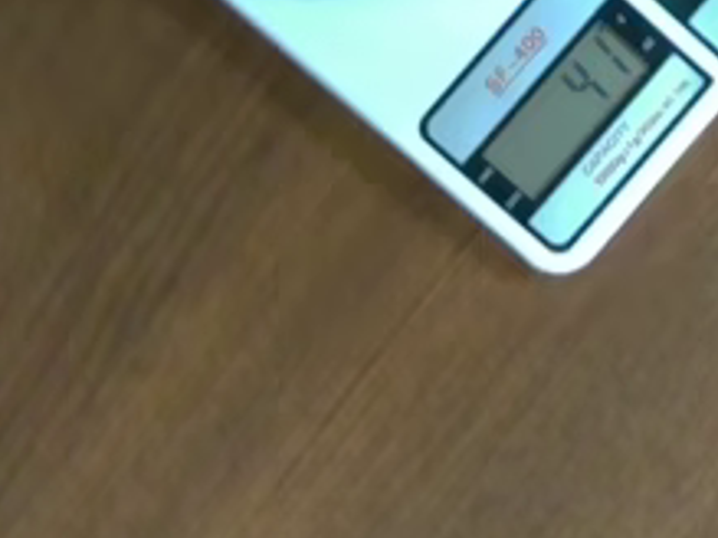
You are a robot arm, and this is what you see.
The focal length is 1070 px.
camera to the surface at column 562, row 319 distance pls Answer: That's 315 mm.
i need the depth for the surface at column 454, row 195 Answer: 303 mm from the camera.
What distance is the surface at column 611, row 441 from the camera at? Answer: It's roughly 310 mm from the lens.
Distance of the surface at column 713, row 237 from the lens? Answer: Somewhere near 310 mm.
